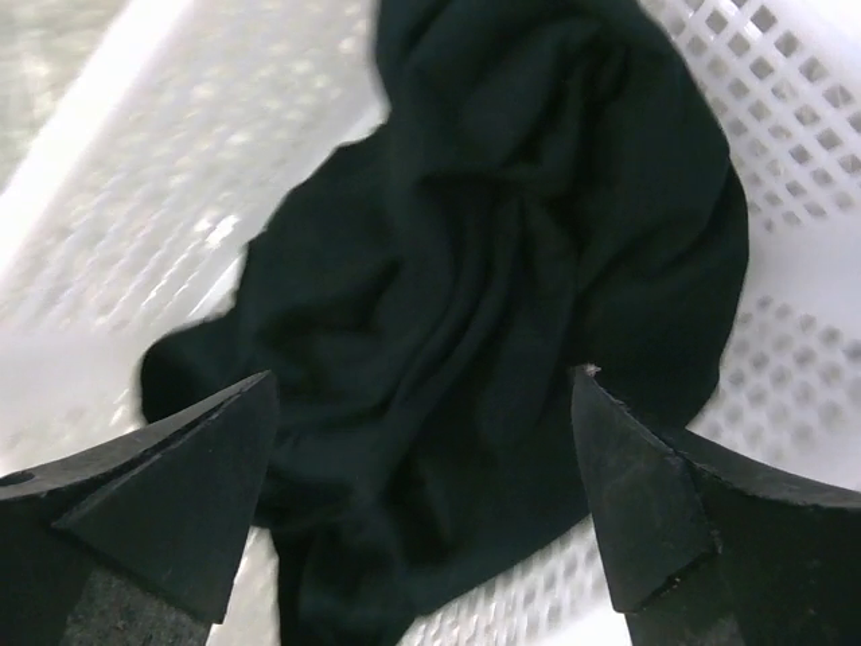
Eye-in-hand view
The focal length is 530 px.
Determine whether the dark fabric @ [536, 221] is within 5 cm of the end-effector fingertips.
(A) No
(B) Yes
(A)

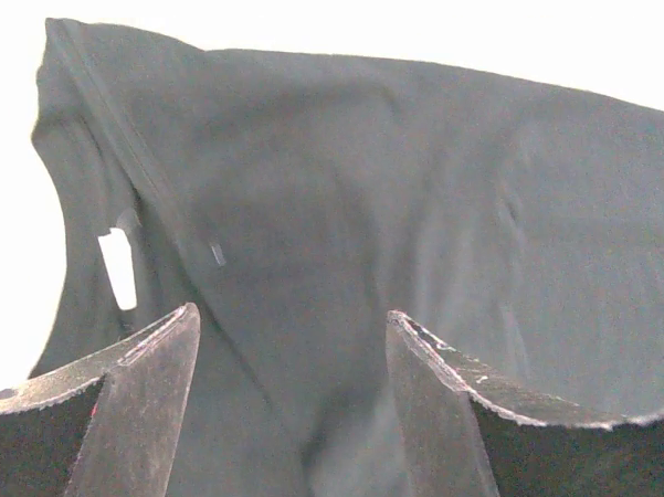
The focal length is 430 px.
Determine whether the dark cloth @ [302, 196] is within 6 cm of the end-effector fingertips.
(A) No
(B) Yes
(A)

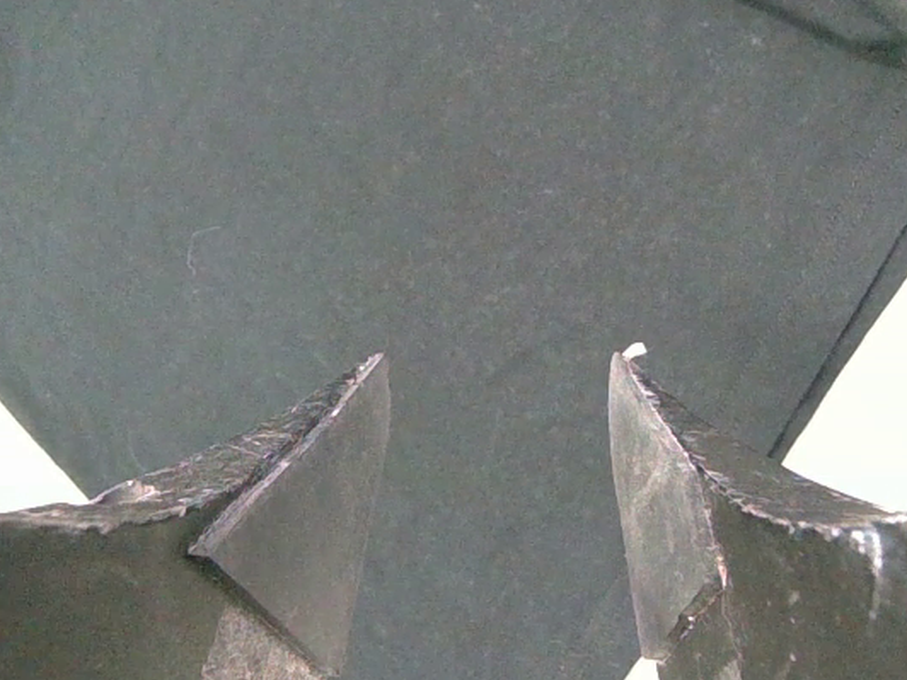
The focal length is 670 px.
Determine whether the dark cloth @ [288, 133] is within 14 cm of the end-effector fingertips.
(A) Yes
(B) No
(B)

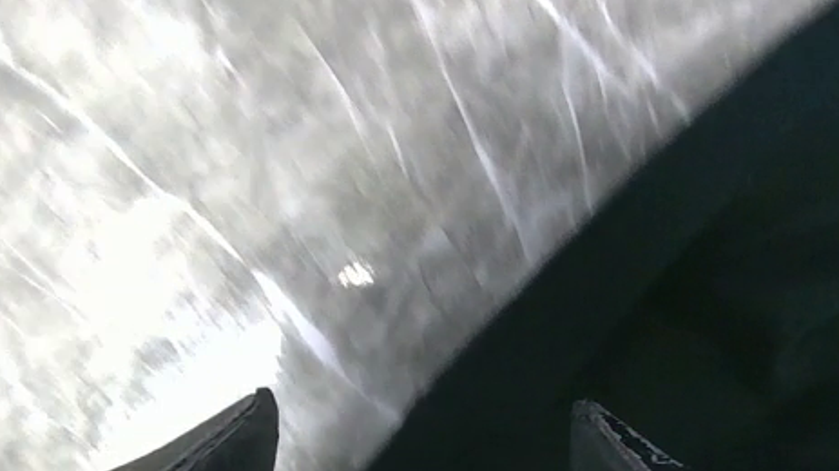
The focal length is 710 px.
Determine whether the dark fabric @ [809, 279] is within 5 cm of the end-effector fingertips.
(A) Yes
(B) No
(B)

